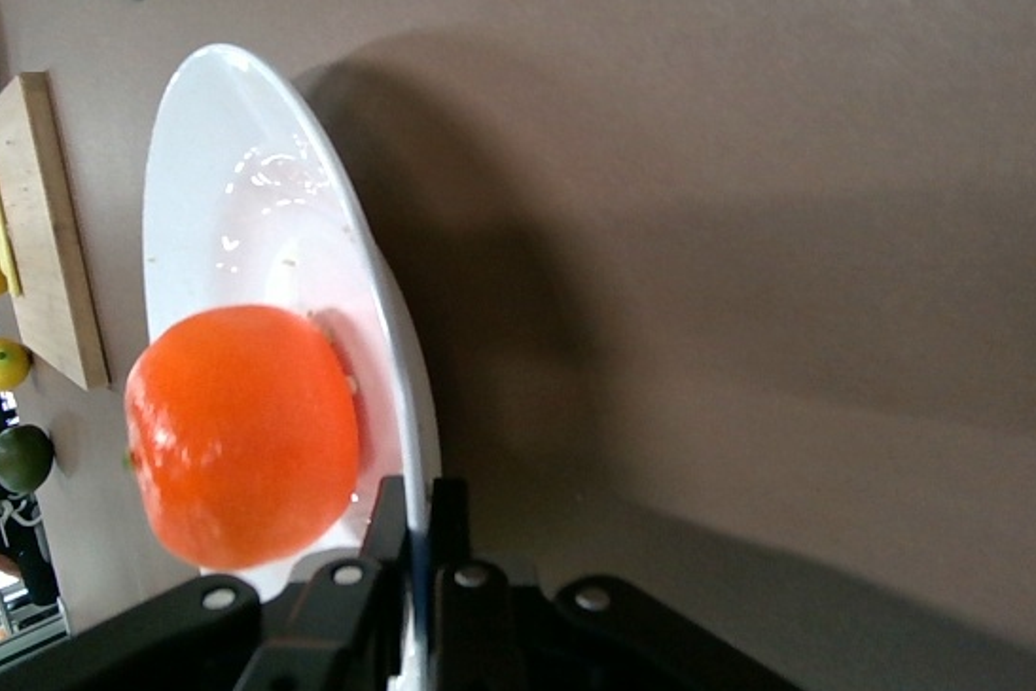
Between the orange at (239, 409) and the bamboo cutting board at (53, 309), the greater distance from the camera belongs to the bamboo cutting board.
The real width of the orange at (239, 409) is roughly 6.0 cm.
